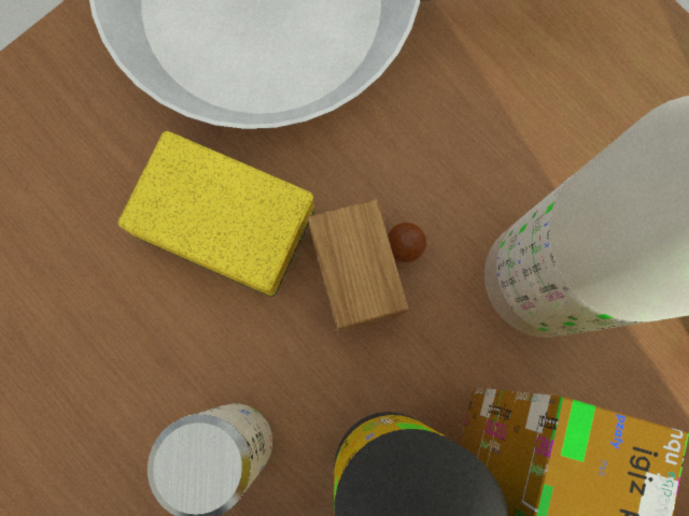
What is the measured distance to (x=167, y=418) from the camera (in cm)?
48.4

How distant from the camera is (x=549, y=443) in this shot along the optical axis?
0.30 meters

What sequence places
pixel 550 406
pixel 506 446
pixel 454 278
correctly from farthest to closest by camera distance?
pixel 454 278 > pixel 506 446 > pixel 550 406

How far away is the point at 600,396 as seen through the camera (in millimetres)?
490

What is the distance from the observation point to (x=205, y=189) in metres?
0.47

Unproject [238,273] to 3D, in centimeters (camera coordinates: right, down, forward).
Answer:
(-7.1, 1.0, 46.2)

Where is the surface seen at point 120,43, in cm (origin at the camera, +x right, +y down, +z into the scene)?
(-16.1, -15.4, 49.3)

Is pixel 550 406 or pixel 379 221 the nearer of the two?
pixel 550 406

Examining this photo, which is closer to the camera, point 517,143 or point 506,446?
point 506,446

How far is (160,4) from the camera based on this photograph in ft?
1.74

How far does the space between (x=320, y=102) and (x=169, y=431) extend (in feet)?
0.87

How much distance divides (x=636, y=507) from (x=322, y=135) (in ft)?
1.09

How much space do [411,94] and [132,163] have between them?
21.7 centimetres

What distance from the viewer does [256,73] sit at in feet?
1.72

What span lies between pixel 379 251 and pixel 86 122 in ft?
0.81

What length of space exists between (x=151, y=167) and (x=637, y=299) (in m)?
0.32

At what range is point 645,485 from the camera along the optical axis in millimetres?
293

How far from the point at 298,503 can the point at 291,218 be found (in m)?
0.20

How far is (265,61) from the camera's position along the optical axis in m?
0.53

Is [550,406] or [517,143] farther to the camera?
[517,143]

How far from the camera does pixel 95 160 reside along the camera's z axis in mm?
514

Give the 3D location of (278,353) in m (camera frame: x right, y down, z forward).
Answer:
(-0.047, 0.068, 0.492)

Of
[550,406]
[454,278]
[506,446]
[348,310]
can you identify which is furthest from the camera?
[454,278]
